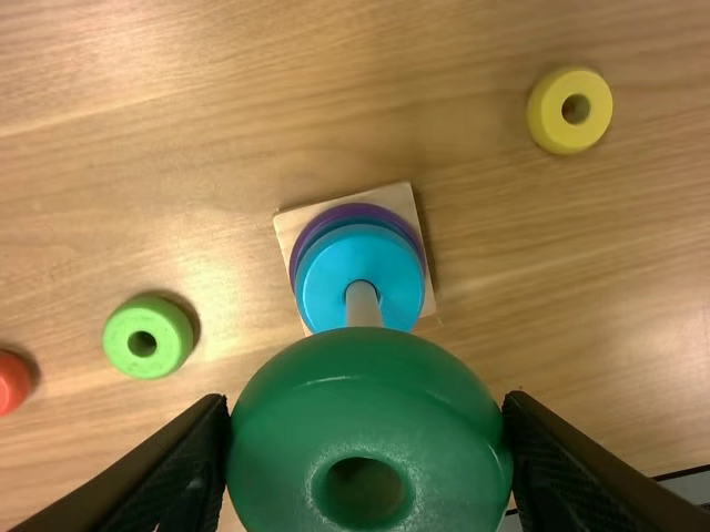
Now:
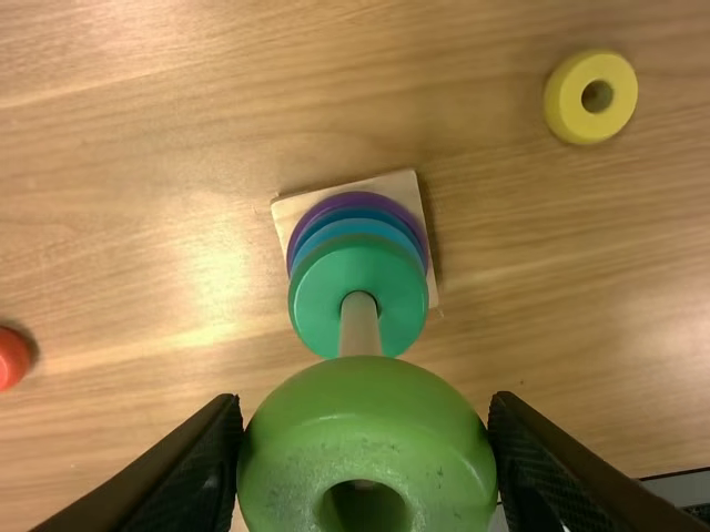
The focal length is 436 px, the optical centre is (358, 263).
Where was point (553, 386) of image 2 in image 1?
[551, 389]
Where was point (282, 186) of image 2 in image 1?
[282, 202]
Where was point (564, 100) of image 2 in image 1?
[545, 113]
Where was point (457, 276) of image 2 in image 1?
[453, 284]
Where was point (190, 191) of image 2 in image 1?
[193, 208]
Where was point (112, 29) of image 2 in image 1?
[119, 57]
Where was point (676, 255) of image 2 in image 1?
[659, 256]
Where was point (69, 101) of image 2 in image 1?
[76, 126]
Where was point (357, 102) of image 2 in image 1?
[353, 120]
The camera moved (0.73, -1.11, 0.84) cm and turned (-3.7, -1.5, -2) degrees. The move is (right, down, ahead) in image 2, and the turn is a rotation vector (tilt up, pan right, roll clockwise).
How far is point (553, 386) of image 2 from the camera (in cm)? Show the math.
Same point in image 1: (551, 389)
Lens distortion: small
With the camera's turn undone = (551, 389) rotated by (3.7, 1.5, 2) degrees = (557, 367)
Parallax in y = 367 - 386 = -19 px
Pixels from centre = 367 - 263 = 104 px
Depth = (focal length * move down - pixels from centre * move ahead) / parallax = (436 * (-1.11) - 104 * 0.84) / (-19) = (-483.96 - 87.36) / (-19) = -571.32 / (-19) = 30.1 cm
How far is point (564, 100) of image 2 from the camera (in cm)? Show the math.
Same point in image 1: (545, 113)
Lens distortion: small
With the camera's turn undone = (545, 113) rotated by (3.7, 1.5, 2) degrees = (569, 86)
Parallax in y = 86 - 100 = -14 px
Pixels from centre = 86 - 263 = -177 px
Depth = (focal length * move down - pixels from centre * move ahead) / parallax = (436 * (-1.11) - (-177) * 0.84) / (-14) = (-483.96 - (-148.68)) / (-14) = -335.28 / (-14) = 23.9 cm
